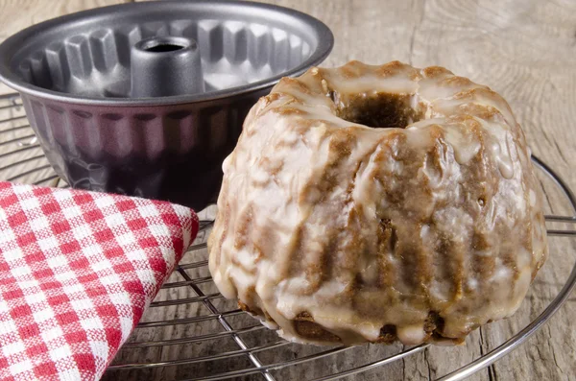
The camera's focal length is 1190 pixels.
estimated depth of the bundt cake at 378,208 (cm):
57.8
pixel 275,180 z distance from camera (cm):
59.6
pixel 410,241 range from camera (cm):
57.8
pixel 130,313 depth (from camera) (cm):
60.4
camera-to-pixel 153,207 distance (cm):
66.4
